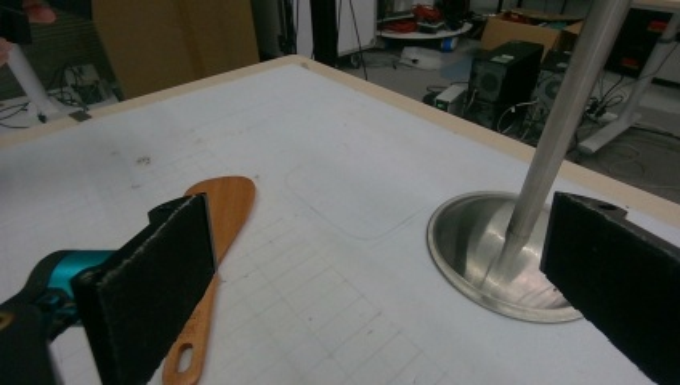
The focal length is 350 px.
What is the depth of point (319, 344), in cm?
24.1
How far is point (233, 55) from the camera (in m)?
1.88
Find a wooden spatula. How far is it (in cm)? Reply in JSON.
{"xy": [230, 190], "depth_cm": 37.2}
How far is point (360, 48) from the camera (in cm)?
252.4
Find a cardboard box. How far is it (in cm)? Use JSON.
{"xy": [175, 42], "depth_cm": 168.8}
